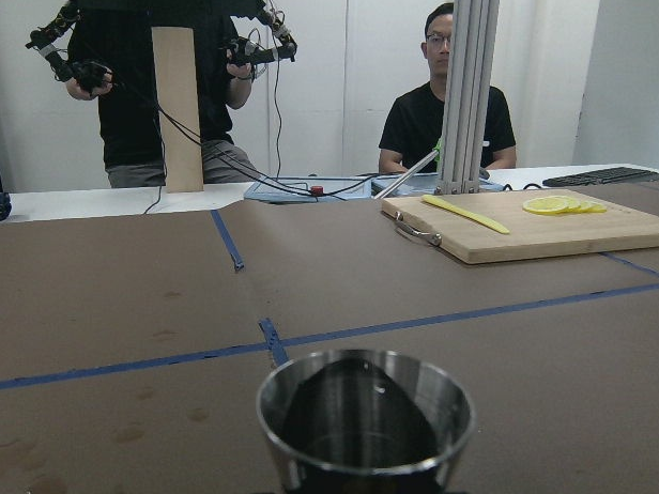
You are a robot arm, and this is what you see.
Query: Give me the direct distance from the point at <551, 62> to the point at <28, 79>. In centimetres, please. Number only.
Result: 249
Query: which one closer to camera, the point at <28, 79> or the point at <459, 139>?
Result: point at <459, 139>
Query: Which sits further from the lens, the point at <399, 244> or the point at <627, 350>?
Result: point at <399, 244>
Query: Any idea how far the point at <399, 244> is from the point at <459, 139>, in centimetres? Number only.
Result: 28
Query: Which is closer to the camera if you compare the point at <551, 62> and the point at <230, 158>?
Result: point at <230, 158>
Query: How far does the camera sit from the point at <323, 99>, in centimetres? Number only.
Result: 267
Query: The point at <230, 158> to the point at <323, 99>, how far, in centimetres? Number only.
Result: 123
